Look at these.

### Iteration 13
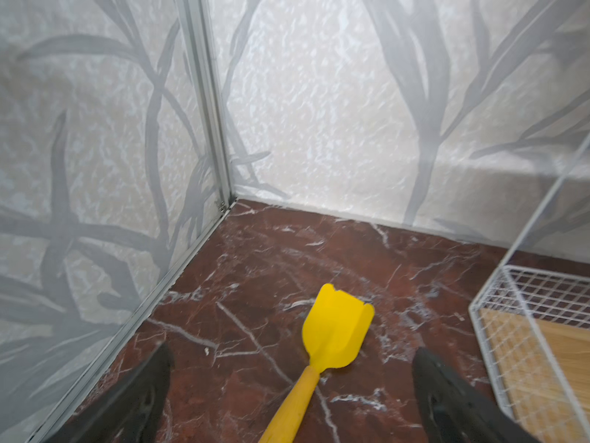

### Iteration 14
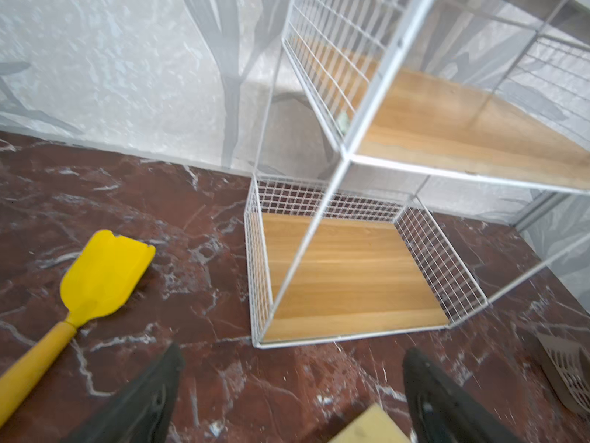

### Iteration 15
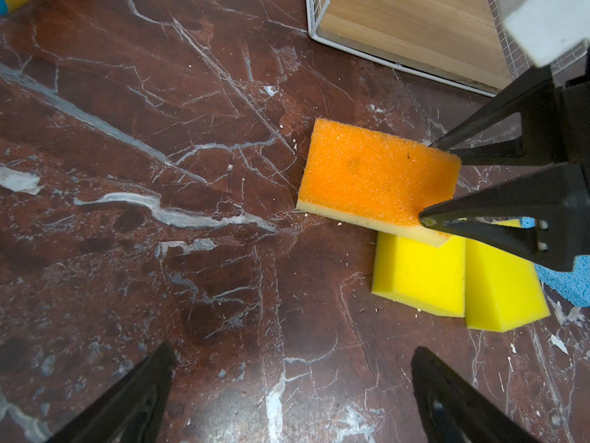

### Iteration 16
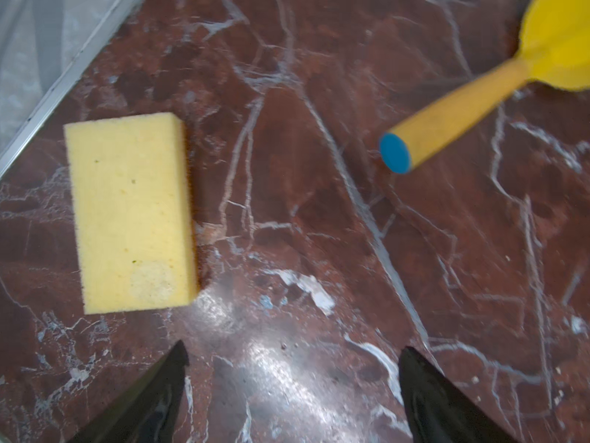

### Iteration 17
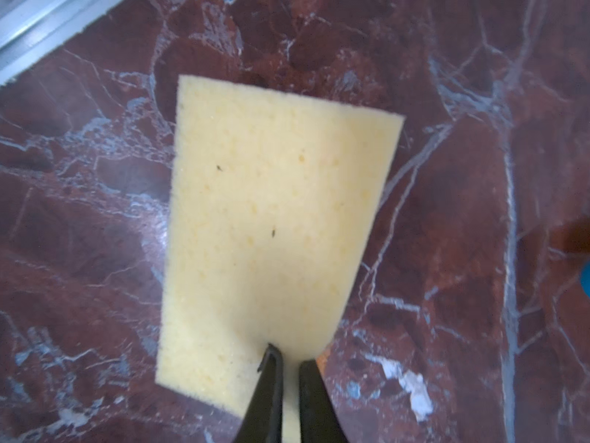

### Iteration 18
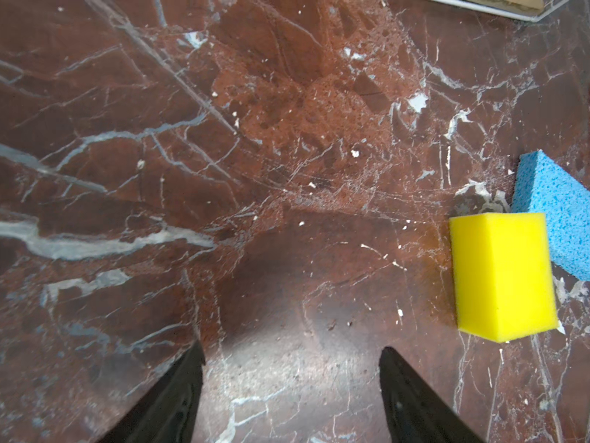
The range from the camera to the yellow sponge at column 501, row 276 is 7 inches.
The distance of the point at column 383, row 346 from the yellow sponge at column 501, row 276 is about 4 inches.
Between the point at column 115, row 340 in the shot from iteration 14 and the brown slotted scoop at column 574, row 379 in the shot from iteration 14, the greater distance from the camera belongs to the brown slotted scoop at column 574, row 379 in the shot from iteration 14.
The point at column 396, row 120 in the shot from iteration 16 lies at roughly 7 inches from the camera.
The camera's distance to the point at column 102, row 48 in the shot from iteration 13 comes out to 11 inches.
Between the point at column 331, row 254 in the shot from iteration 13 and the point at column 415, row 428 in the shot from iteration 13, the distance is 9 inches.
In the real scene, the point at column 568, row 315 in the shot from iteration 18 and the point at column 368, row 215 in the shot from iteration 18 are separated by 10 inches, point to point.
